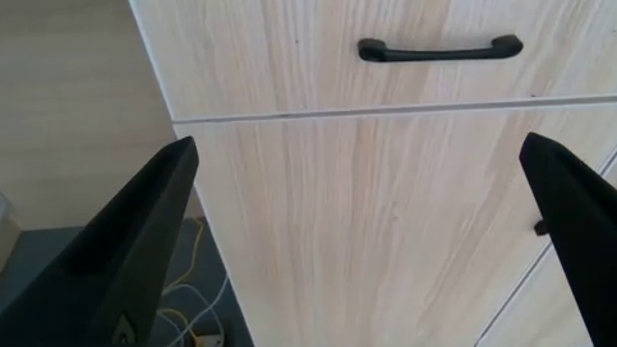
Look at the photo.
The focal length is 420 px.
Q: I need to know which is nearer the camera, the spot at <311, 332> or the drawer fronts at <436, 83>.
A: The drawer fronts at <436, 83> is closer to the camera.
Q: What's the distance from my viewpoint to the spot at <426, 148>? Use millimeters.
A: The depth is 391 millimeters.
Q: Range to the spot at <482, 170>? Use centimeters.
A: It's 43.0 centimeters away.
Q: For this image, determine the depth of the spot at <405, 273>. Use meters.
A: It's 0.621 meters away.
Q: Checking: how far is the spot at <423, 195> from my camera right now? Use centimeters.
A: It's roughly 45.7 centimeters from the lens.
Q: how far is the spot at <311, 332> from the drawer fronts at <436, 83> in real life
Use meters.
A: Close to 0.603 meters.
